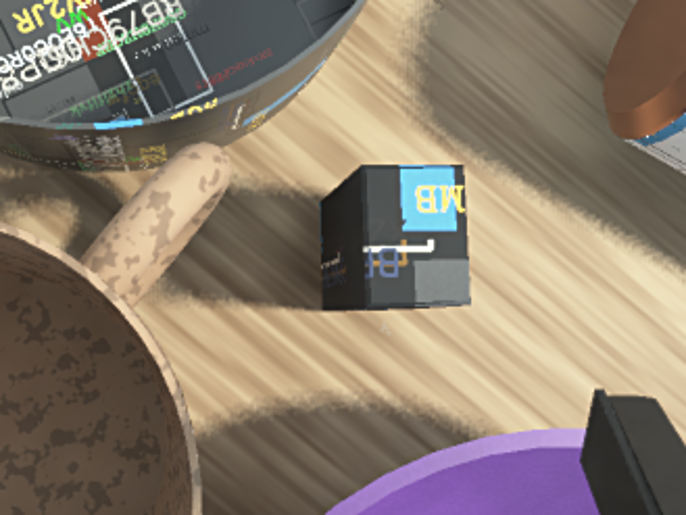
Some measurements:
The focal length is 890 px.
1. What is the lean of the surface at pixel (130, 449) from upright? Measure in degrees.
90
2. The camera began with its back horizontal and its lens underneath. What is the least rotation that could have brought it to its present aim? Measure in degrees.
11
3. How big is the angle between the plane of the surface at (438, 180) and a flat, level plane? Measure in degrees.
1
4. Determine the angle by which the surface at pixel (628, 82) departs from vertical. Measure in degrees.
0
